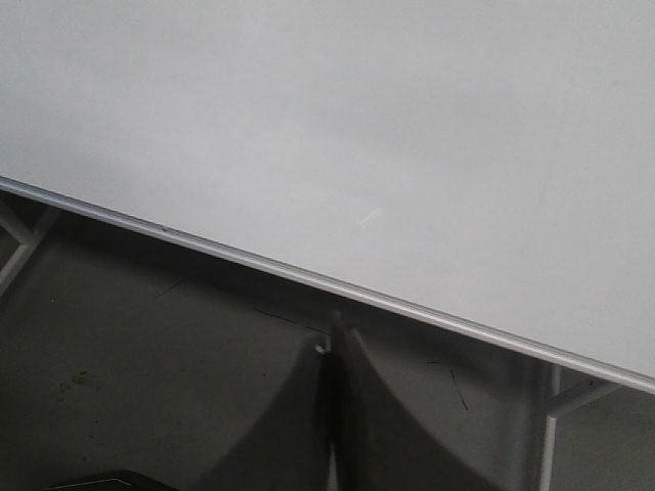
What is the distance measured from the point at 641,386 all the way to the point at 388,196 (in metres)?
0.288

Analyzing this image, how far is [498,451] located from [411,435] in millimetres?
1155

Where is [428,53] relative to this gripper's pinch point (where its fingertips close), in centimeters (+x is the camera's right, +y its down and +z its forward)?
(7.8, -17.2, 27.7)

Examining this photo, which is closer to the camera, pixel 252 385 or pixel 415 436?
pixel 415 436

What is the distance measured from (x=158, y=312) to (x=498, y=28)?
3.517 feet

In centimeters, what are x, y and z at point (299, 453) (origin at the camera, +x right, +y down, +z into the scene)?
(-0.3, 3.0, 6.8)

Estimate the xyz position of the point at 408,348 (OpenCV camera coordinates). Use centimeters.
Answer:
(19.9, 27.0, 119.2)

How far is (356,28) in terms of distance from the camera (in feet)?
1.311

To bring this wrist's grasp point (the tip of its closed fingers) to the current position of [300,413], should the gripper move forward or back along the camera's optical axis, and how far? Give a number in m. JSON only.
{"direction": "back", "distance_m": 0.038}

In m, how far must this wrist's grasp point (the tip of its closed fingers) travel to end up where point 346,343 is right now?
0.015

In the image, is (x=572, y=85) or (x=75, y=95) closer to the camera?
(x=572, y=85)

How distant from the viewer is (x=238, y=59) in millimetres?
437

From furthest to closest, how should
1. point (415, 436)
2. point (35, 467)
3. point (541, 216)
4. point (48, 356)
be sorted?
point (48, 356)
point (35, 467)
point (541, 216)
point (415, 436)

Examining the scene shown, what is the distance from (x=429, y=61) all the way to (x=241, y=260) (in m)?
0.270

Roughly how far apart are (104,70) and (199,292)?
0.849 metres

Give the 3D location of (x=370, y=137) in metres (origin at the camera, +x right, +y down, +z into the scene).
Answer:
(0.040, -0.083, 0.437)

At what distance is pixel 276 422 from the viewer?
3.00 inches

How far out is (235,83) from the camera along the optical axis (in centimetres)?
44.8

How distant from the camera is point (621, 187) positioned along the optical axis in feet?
1.310

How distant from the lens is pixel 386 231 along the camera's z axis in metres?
0.474

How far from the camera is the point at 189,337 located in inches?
47.47

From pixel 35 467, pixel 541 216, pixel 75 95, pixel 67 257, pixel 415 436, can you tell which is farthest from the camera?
pixel 67 257

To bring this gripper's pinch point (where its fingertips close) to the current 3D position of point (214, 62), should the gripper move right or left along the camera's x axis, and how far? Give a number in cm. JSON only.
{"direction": "left", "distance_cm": 10.0}

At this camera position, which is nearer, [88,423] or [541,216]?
[541,216]

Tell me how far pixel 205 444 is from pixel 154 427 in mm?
120

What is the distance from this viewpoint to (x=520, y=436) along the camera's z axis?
109.9 centimetres

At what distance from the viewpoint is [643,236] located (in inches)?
16.20
